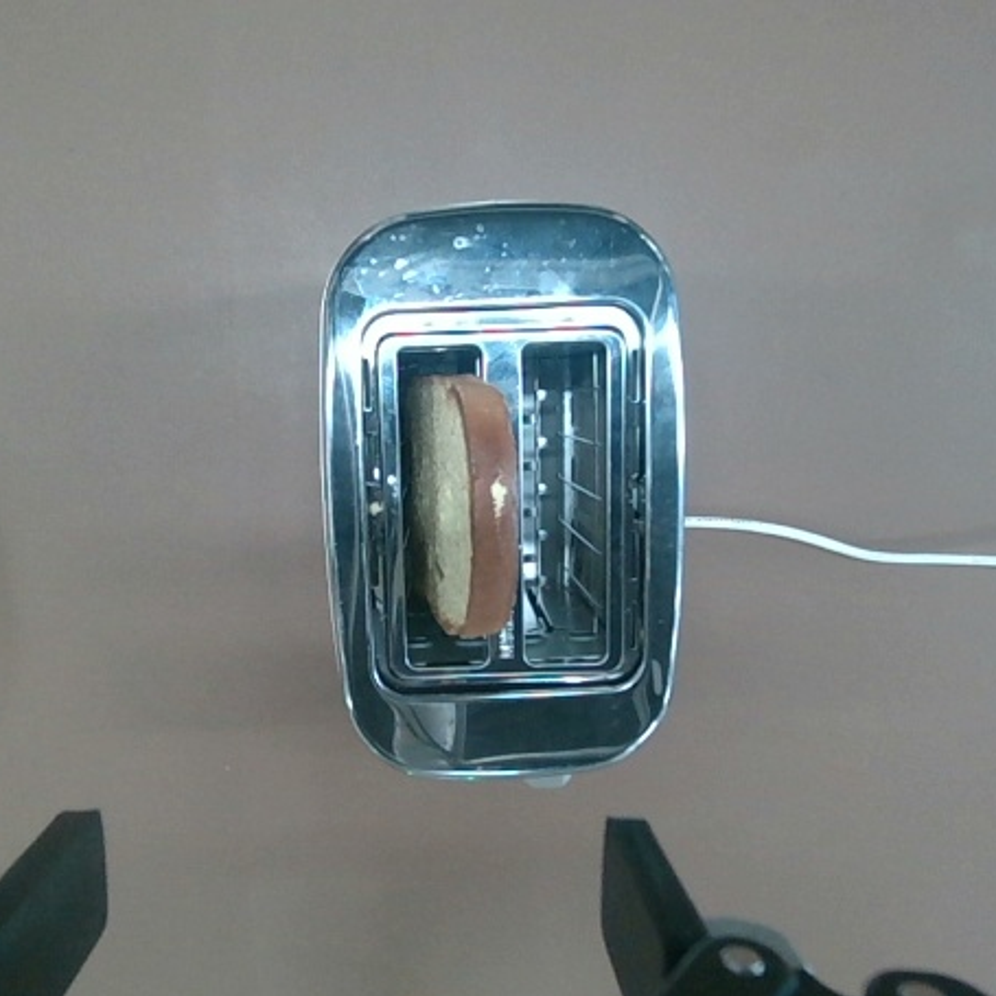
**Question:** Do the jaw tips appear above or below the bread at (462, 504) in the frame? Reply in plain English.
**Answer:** In the frame, the jaw tips are below the bread at (462, 504).

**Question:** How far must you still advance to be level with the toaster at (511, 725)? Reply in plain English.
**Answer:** Looking down the gripper's axis, the fingertips are behind the toaster at (511, 725) by 207 mm.

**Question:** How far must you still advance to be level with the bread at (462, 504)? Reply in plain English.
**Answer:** Looking down the gripper's axis, the fingertips are behind the bread at (462, 504) by 164 mm.

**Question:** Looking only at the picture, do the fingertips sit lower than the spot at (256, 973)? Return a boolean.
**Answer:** False.

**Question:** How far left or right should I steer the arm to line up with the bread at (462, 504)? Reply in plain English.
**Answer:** The side-to-side move that centers the gripper on the bread at (462, 504) is 29 mm to the right.

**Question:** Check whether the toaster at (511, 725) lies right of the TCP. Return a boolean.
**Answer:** True

